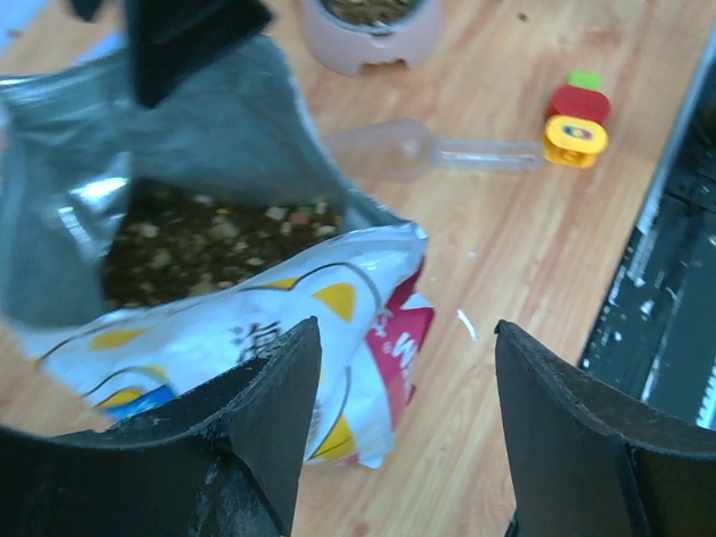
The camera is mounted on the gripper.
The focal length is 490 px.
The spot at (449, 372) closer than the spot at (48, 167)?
no
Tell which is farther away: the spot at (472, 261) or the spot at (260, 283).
the spot at (472, 261)
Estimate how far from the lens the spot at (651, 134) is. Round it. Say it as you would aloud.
fifty-one centimetres
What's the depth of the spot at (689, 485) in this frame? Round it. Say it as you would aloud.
four centimetres
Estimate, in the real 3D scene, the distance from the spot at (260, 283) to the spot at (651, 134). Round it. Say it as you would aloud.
fifty centimetres
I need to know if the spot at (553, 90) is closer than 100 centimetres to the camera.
yes
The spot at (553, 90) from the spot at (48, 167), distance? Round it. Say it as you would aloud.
forty-nine centimetres
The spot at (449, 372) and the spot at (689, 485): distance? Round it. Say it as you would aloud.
forty-two centimetres
